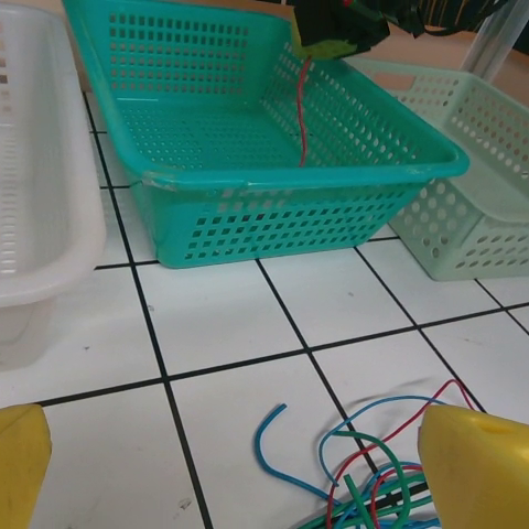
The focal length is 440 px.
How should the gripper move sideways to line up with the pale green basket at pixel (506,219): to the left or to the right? right
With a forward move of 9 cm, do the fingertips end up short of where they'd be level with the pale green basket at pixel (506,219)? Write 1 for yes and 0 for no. 1
